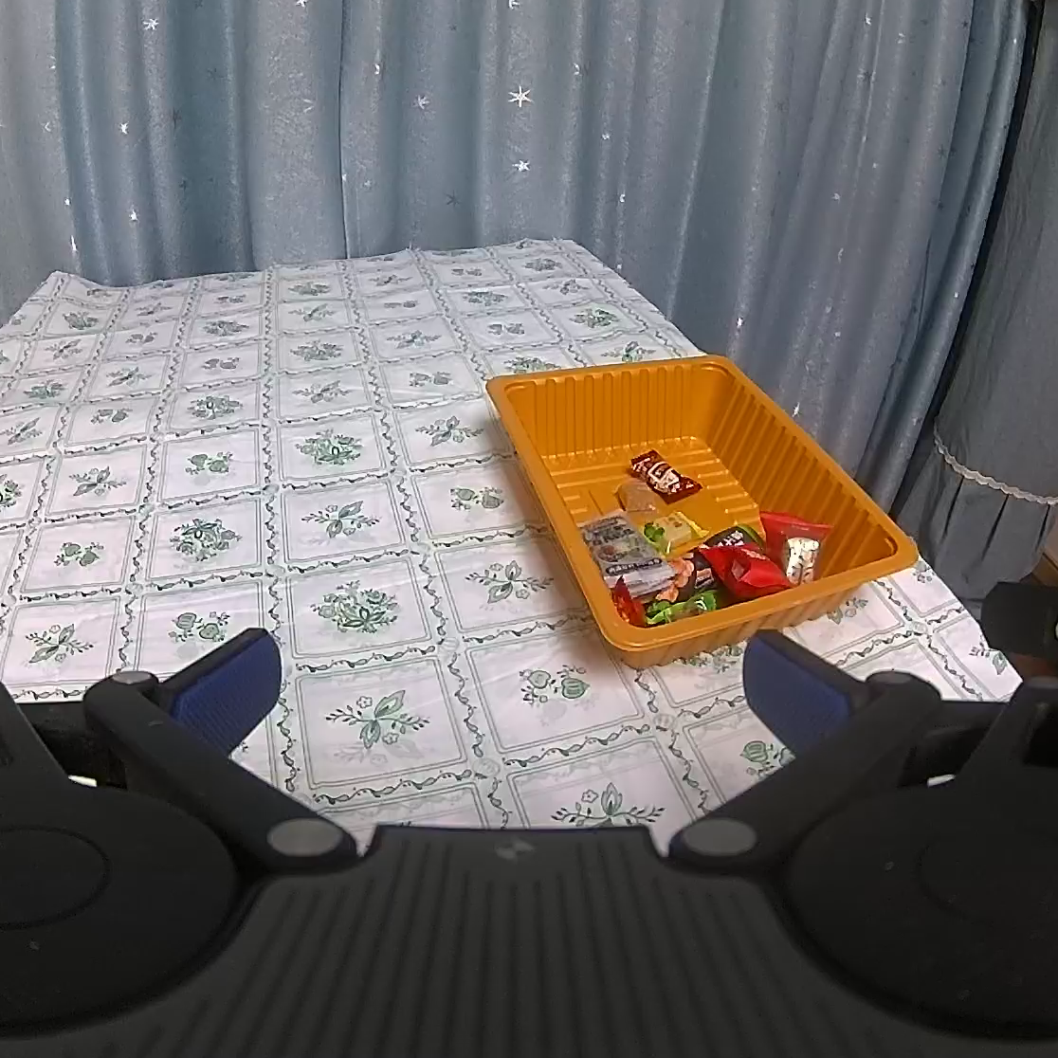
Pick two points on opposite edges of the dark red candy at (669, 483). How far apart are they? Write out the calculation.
Actual span ≈ 5.4 cm
Endpoints: (634, 458), (689, 497)
Span in the image = √((689 - 634)² + (497 - 458)²) = 67 px
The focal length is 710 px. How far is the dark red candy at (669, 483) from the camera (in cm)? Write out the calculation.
Depth = focal length · actual span / span in the image = 710 · 5.4 / 67 = 57.2 cm
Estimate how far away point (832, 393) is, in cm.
146.0
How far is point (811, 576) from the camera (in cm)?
43.3
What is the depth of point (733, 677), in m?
0.401
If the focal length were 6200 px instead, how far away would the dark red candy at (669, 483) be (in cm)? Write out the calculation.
Depth = focal length · actual span / span in the image = 6200 · 5.4 / 67 = 499.7 cm
